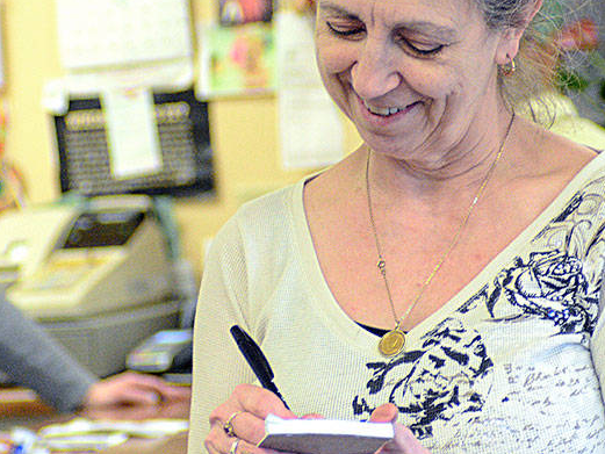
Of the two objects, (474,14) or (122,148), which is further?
(122,148)

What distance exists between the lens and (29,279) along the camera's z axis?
3.67 metres

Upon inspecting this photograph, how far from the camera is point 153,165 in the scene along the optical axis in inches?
159

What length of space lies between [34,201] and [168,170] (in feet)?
1.55

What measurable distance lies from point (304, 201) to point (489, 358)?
315 mm

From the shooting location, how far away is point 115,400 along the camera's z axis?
2.93 metres

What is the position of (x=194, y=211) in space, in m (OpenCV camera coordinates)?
(-0.30, -0.04, 4.02)

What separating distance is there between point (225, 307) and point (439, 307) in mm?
237

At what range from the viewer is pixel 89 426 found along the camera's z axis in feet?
8.92

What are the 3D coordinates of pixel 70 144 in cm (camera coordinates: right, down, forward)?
(-67, -24, 416)

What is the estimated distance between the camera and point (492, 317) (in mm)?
1403

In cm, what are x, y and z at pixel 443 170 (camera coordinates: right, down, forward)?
(15, -6, 153)

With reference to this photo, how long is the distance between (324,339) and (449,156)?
0.78ft

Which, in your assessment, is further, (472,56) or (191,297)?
(191,297)

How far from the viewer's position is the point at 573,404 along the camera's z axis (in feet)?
4.51

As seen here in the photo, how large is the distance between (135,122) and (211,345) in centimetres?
261

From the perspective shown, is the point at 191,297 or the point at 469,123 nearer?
the point at 469,123

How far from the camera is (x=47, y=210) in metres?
3.95

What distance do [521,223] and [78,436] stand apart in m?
1.41

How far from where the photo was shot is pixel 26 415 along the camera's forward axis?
305cm

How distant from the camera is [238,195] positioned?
152 inches
